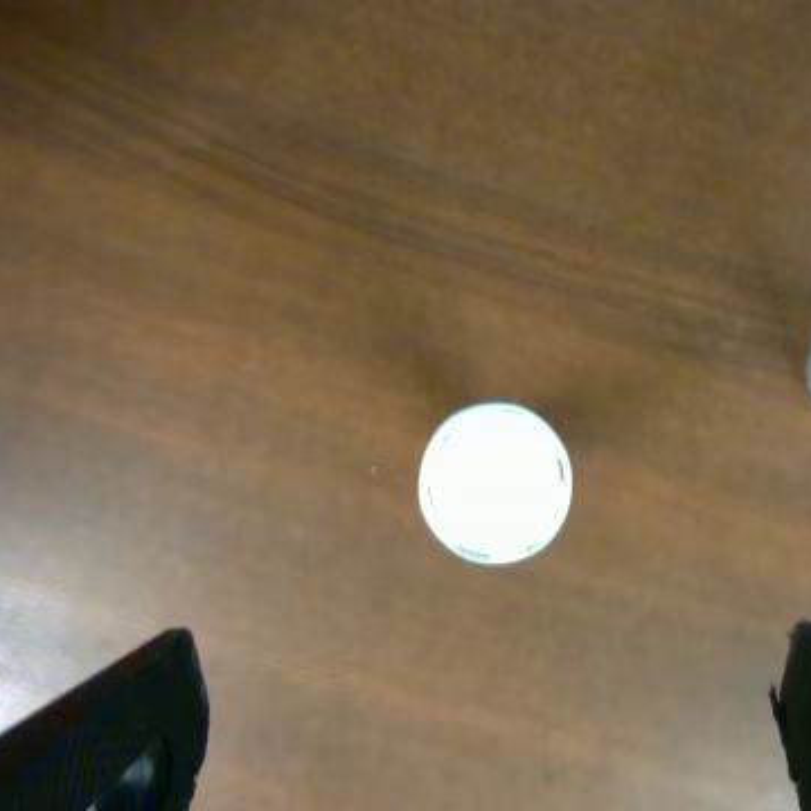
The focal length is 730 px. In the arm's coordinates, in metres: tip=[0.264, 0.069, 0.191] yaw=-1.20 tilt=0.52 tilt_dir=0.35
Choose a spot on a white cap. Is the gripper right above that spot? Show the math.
White cap: pixel (494, 474)
Where the gripper would land: (489, 579)
Offset right in the image ~ 0.000 m
Offset up in the image ~ 0.022 m
Image right, in the arm's axes = (cos(yaw), sin(yaw)) = (cos(-1.20), sin(-1.20)) = (0.362, -0.932)
Image up, in the arm's axes = (-sin(yaw), cos(yaw)) = (0.932, 0.362)
Move = offset right * image right + offset up * image up = 0.000 * (0.362, -0.932) + 0.022 * (0.932, 0.362) = (0.021, 0.008) m
New position = tip + move = (0.264, 0.069) + (0.021, 0.008) = (0.285, 0.077) m
Length of the move = sqrt(0.021**2 + 0.008**2) = 0.022 m
Lined up (within 0.02 m)? 0.022 >= 0.02, so no
